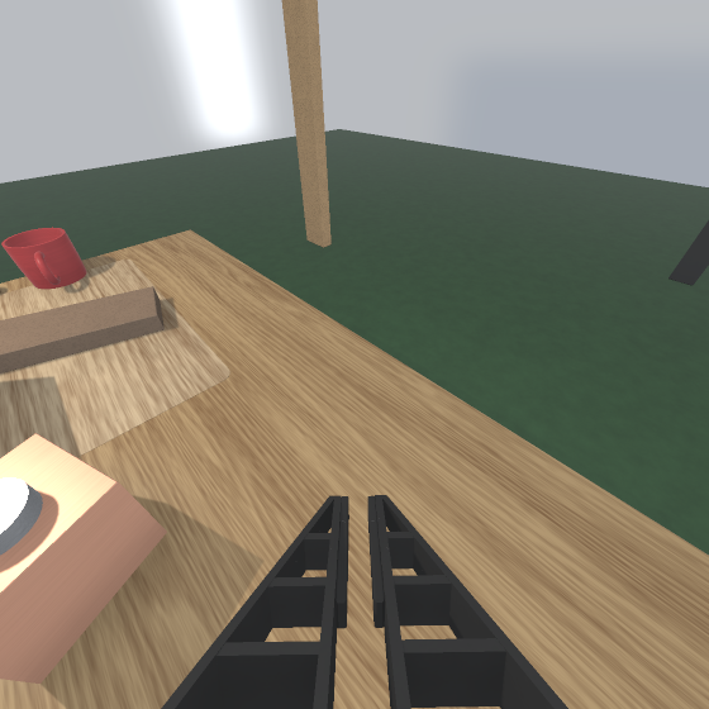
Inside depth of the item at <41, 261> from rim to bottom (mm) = 55
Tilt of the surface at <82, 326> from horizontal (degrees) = 1
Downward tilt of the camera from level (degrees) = 42
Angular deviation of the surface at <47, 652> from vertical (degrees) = 0
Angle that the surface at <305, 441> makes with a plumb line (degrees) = 90
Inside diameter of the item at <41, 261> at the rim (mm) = 68
